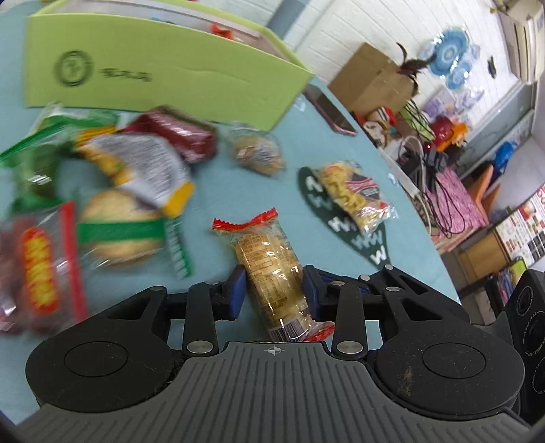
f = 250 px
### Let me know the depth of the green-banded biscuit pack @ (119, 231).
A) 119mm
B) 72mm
A)

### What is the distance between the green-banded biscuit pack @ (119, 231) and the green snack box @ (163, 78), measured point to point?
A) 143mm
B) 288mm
A)

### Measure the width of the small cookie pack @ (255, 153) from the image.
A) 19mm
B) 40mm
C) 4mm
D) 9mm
B)

